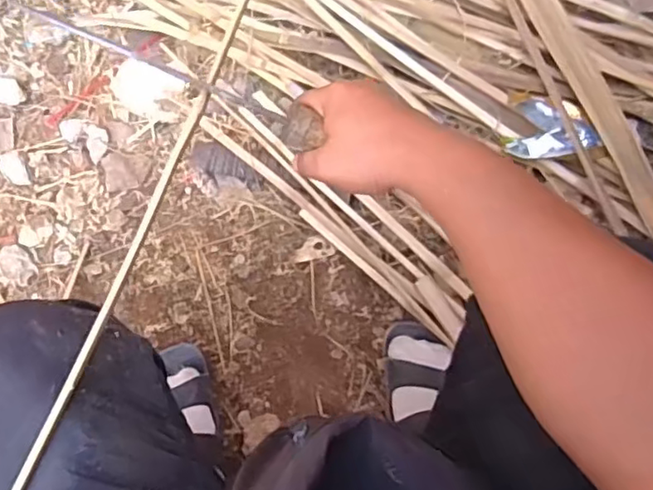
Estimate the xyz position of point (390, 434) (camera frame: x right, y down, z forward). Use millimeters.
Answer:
(33, 103, 358)

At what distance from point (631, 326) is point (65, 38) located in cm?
85.7

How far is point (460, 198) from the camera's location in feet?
1.24

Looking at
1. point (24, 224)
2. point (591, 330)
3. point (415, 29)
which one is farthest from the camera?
point (415, 29)

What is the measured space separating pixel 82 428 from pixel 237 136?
0.55m

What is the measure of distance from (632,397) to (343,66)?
0.68 meters

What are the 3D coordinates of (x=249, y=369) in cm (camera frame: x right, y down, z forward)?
(-10.4, 15.6, 80.2)

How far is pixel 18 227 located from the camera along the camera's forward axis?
31.82 inches

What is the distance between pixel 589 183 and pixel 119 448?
2.176 feet

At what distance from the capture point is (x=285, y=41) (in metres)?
0.87

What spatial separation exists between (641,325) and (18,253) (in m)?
0.75

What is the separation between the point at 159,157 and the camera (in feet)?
2.85

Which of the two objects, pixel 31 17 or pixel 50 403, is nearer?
pixel 50 403

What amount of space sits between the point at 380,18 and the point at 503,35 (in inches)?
6.91

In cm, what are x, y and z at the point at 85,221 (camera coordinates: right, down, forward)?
(-34.3, -3.6, 83.0)

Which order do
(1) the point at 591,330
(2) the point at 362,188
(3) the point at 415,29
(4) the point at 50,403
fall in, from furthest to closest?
1. (3) the point at 415,29
2. (2) the point at 362,188
3. (4) the point at 50,403
4. (1) the point at 591,330

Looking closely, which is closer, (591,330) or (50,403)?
(591,330)

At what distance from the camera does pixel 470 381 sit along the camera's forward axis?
0.44 metres

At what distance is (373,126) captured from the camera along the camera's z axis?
41.3 cm

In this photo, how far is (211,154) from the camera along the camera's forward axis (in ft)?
2.81

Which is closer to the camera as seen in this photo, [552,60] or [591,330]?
[591,330]

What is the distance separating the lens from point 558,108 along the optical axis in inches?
32.71

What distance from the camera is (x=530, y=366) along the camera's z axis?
368mm
